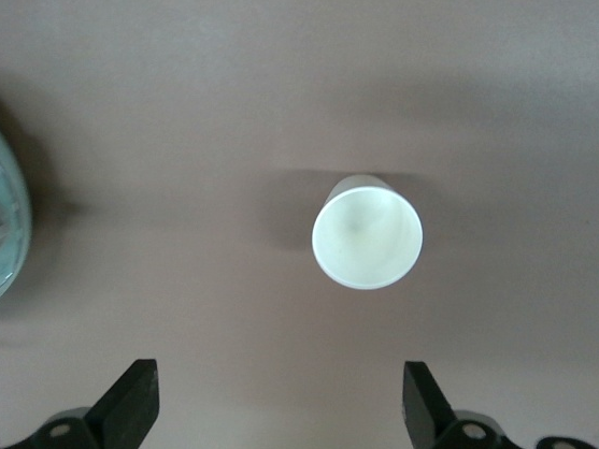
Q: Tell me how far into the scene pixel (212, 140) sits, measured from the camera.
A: 35.7 centimeters
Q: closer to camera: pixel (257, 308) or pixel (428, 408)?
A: Pixel (428, 408)
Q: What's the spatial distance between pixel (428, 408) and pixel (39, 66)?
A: 38.4 centimeters
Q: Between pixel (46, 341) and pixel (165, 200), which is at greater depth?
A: Pixel (46, 341)
